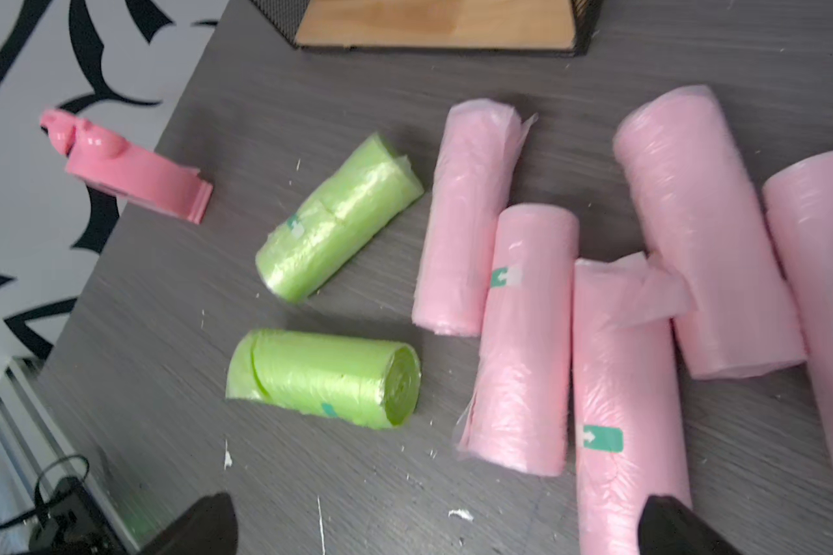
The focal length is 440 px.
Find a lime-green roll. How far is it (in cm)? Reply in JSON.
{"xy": [374, 187], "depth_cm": 31.0}
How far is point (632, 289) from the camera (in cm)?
21.0
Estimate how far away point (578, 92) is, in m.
0.306
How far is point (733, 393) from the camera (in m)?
0.223
